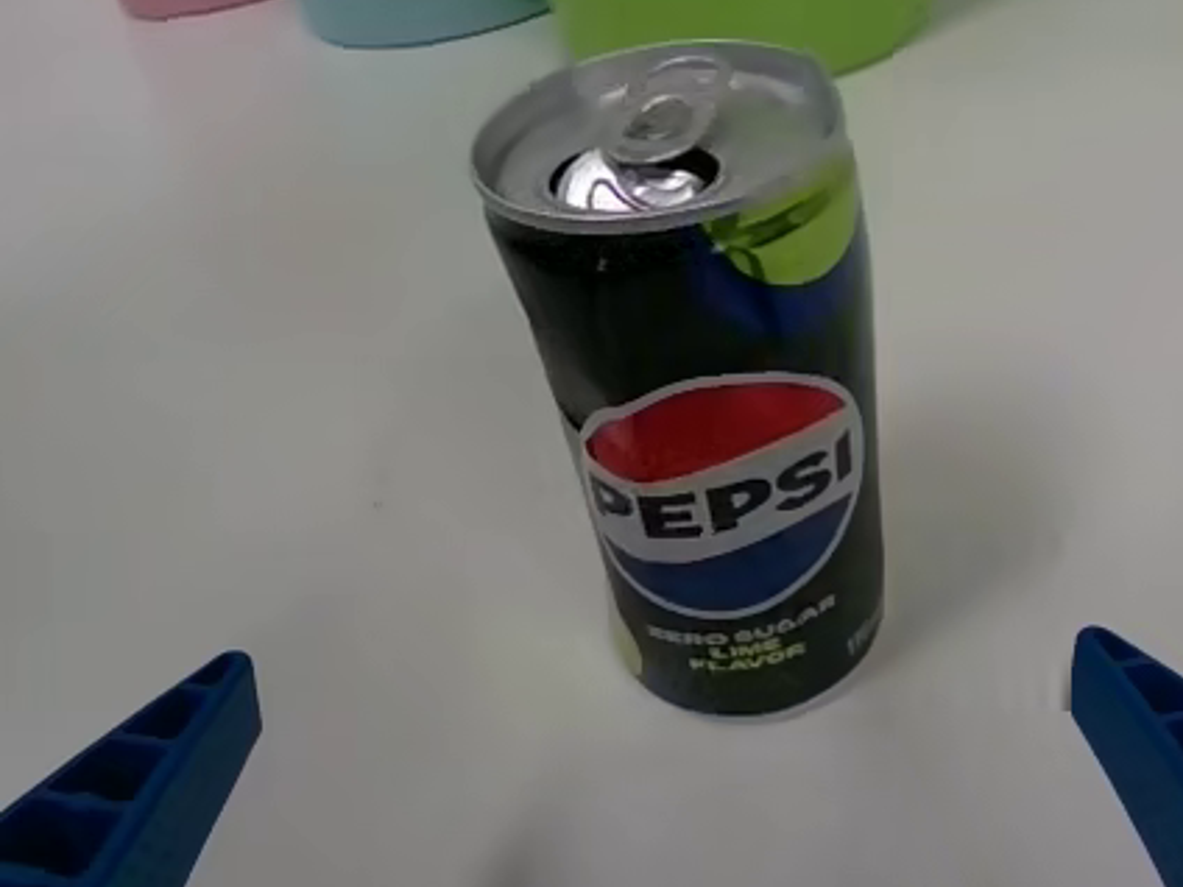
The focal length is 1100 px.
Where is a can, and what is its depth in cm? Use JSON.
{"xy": [696, 277], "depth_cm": 13.3}
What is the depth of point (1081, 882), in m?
0.158
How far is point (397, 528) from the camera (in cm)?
24.1
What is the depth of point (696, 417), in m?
0.146
